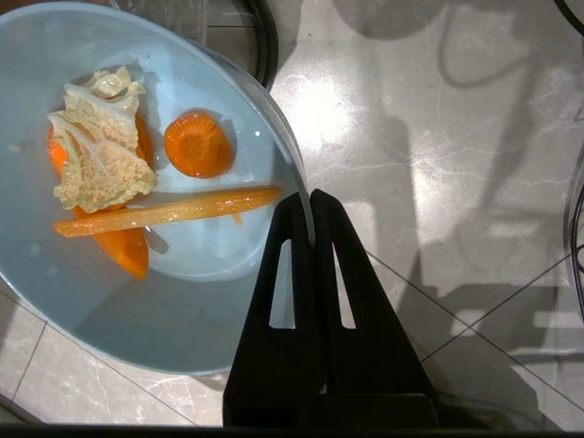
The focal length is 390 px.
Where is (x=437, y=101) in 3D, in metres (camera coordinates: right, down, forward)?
(0.183, -0.149, 0.505)

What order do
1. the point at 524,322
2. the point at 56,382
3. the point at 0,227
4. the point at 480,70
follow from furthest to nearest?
the point at 56,382, the point at 524,322, the point at 480,70, the point at 0,227

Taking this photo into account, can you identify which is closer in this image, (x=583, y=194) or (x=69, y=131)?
(x=69, y=131)

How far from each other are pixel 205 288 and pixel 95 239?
0.164 feet

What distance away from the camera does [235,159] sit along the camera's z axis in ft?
0.480

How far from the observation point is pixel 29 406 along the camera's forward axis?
0.993 meters

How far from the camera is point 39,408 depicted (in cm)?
98.4

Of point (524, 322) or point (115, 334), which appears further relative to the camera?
point (524, 322)

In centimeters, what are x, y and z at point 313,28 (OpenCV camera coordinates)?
(2.7, -24.3, 50.3)

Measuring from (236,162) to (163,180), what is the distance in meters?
0.029

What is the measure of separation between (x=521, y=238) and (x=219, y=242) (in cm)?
52.1

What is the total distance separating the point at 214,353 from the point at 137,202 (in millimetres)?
63

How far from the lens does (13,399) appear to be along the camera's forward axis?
99.8 centimetres

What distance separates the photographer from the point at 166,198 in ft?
0.491

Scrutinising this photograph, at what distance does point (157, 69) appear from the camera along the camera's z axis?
0.438ft

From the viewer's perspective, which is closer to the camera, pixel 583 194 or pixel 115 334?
pixel 115 334

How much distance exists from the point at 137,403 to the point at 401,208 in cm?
74.0

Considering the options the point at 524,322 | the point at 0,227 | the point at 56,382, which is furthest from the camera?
the point at 56,382

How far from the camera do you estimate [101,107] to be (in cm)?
13.3

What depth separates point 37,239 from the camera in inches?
5.66

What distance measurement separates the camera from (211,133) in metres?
0.137

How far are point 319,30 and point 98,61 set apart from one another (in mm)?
428

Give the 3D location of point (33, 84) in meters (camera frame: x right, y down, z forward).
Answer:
(-0.086, -0.045, 0.127)
